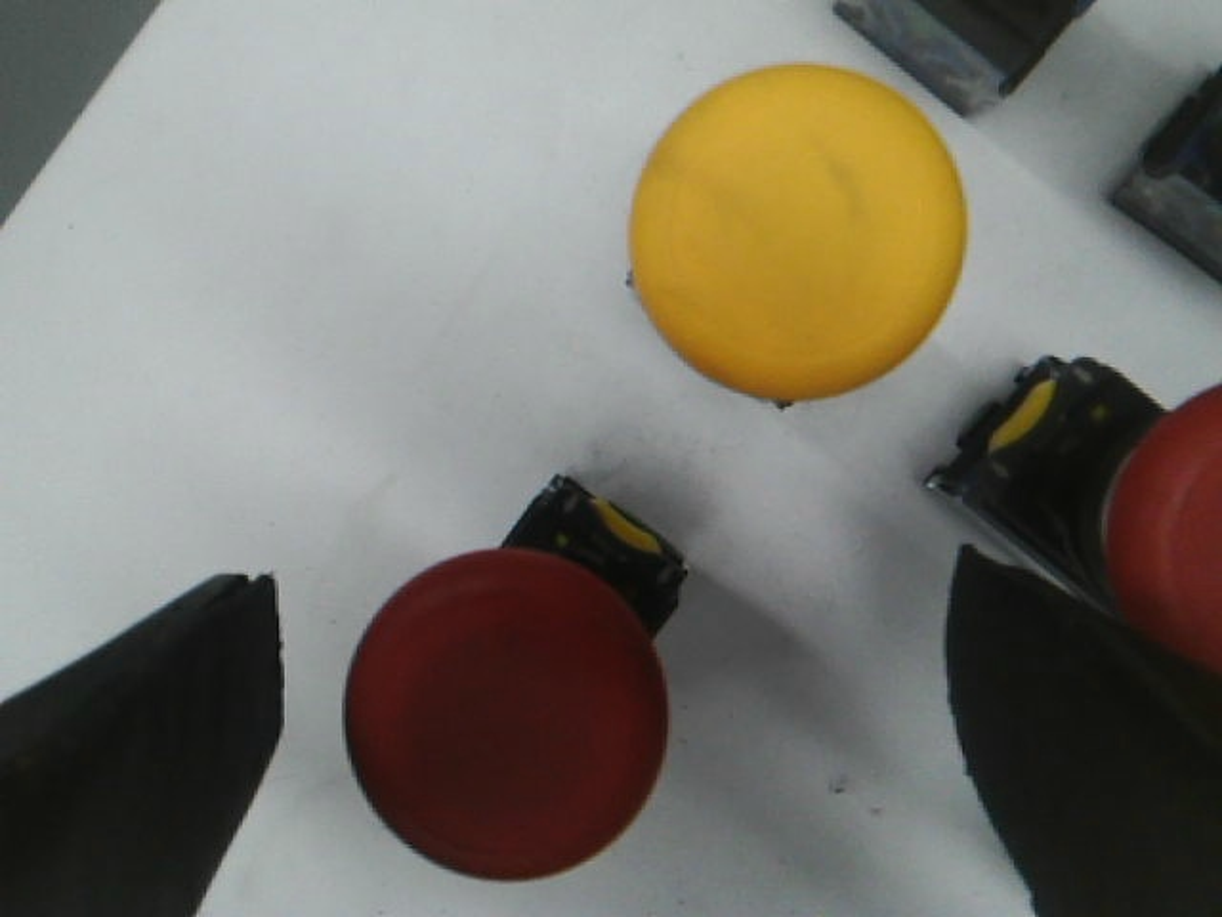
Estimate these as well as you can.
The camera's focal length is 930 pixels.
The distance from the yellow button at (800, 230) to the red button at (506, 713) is 2.6 inches.
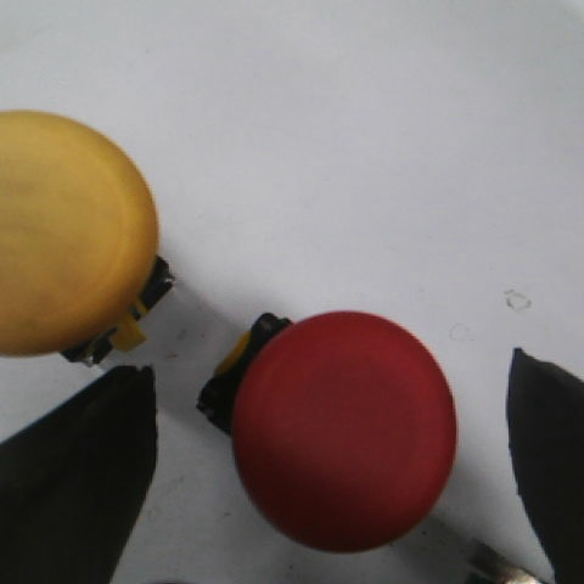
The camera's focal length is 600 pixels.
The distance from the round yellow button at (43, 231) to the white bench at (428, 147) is 5.2 inches.
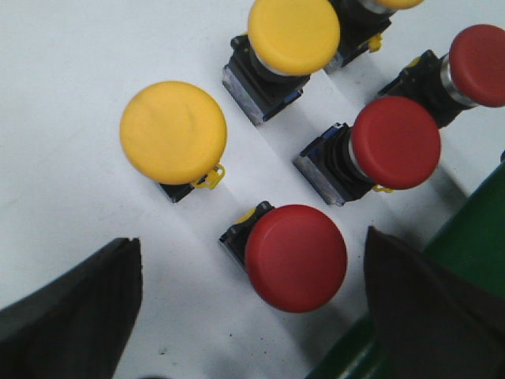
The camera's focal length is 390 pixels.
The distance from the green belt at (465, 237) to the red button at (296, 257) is 3.1 inches.
